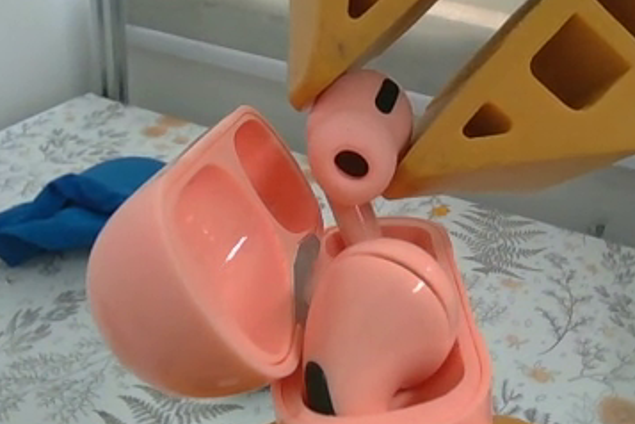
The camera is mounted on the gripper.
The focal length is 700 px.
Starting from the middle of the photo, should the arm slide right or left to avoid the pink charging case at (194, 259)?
Right.
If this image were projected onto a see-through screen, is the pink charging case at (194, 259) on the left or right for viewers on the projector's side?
Left.
